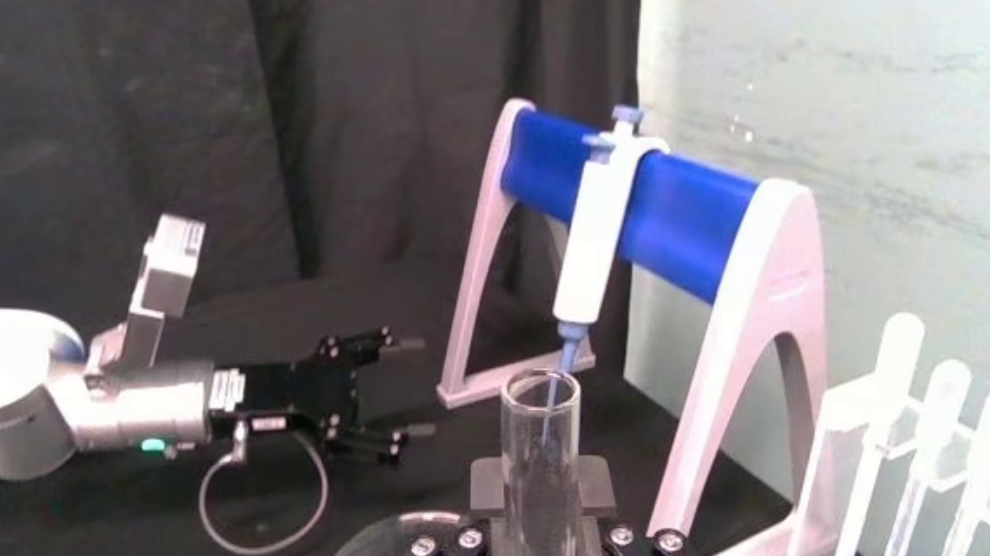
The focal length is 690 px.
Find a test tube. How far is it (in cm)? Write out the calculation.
Pixel: (535, 423)
Edges: (504, 494), (577, 494)
Size in the image = 577 - 504 = 73 px
Real size ≈ 1.5 cm
Distance = focal length * real size / size in the image = 690 * 1.5 / 73 = 14.2 cm
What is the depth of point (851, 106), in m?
0.705
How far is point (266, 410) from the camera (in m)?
0.450
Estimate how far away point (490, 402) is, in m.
0.644
